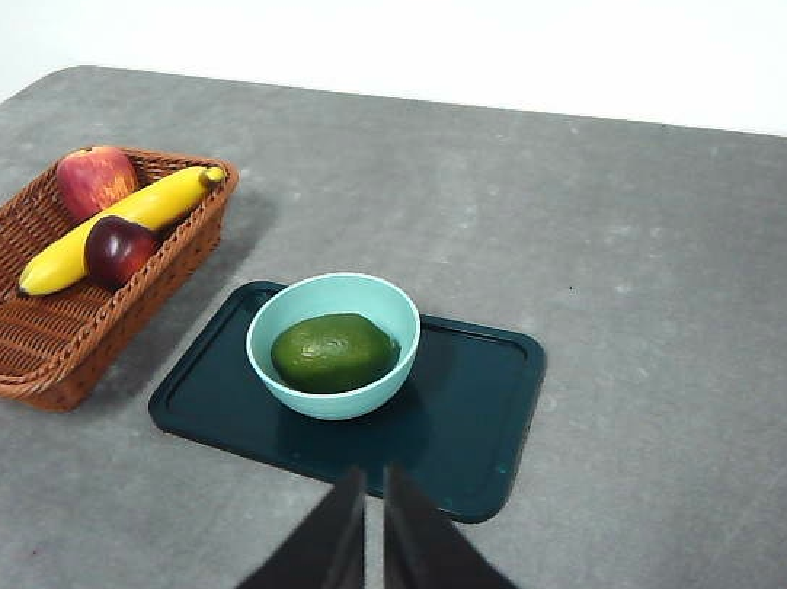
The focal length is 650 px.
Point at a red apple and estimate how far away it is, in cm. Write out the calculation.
Pixel: (95, 176)
Opposite edges: (62, 194), (130, 160)
Apparent size = sqrt((130 - 62)**2 + (194 - 160)**2) = 76 px
True size ~ 6.8 cm
Distance = focal length * true size / apparent size = 650 * 6.8 / 76 = 58.2 cm
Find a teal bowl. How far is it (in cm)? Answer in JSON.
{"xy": [338, 293], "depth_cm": 49.4}
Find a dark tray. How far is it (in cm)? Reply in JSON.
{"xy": [454, 426], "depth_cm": 45.3}
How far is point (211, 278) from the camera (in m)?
0.598
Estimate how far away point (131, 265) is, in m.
0.532
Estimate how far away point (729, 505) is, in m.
0.398
